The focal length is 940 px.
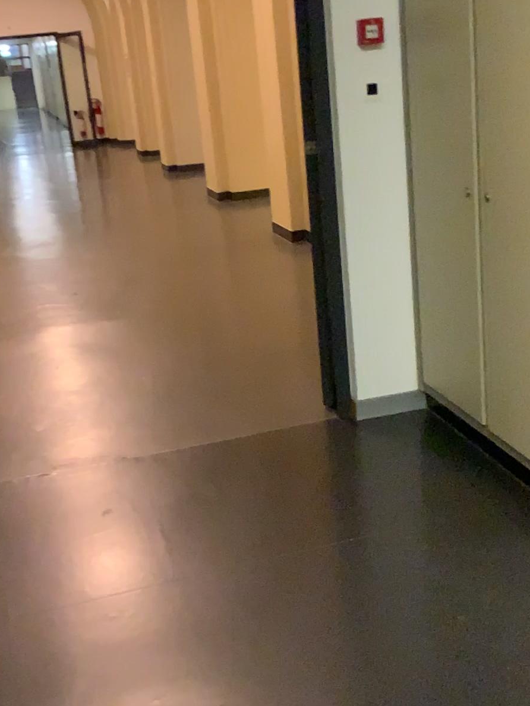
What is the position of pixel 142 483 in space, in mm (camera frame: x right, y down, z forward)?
(-442, 471, 3436)

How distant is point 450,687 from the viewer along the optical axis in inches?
87.1

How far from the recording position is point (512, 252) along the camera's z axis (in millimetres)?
2820

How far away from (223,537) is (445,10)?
1.83m

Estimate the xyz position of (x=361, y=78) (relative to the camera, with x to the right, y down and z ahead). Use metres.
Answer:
(0.36, -1.02, 3.44)

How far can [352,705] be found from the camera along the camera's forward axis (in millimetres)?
2190

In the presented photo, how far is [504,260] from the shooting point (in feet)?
9.41

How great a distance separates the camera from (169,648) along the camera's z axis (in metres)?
2.46

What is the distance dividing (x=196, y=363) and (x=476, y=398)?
176 cm

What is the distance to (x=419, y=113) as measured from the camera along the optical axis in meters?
3.30

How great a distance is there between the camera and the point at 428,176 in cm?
330

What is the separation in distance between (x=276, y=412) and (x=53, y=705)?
1887 mm

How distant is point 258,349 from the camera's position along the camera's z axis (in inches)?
187

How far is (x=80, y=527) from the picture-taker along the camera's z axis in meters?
3.14

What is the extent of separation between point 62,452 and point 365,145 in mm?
1687

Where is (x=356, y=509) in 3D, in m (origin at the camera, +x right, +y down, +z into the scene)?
(0.30, 0.51, 3.10)
